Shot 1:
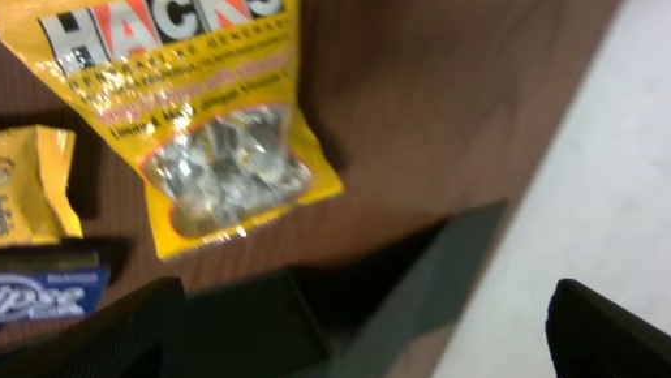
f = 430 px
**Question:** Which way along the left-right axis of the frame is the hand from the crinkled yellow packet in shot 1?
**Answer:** right

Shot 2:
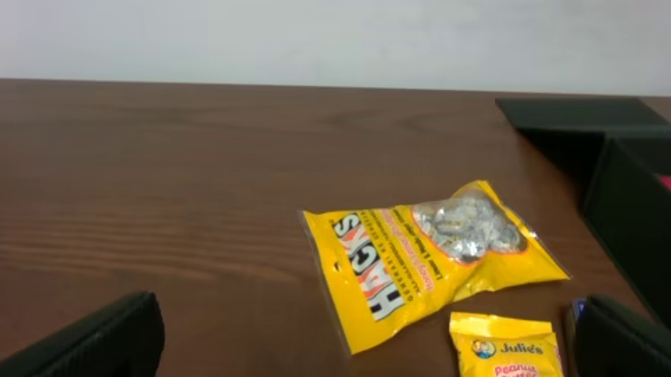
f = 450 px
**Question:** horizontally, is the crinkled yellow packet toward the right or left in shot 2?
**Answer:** right

